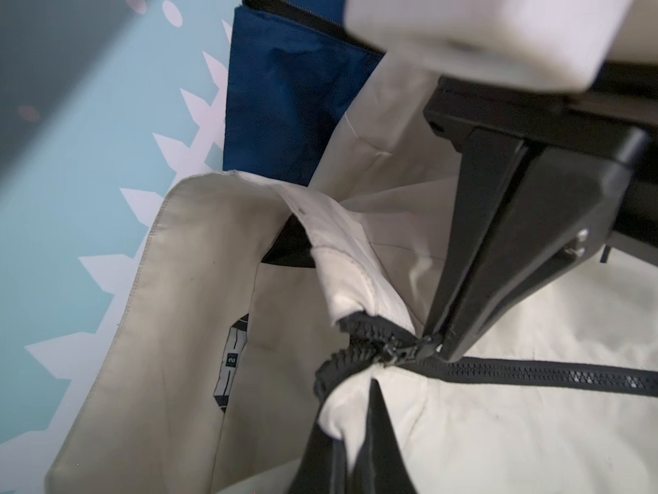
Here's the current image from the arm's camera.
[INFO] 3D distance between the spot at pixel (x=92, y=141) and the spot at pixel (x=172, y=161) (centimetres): 6.4
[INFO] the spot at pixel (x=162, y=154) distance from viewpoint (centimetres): 28.3
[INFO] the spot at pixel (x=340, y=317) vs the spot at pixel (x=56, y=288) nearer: spot at pixel (x=340, y=317)
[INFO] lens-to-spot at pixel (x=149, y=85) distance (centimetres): 27.3
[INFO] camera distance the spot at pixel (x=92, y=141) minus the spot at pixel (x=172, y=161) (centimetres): -5.7
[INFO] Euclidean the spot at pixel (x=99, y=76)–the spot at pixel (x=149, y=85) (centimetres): 4.0
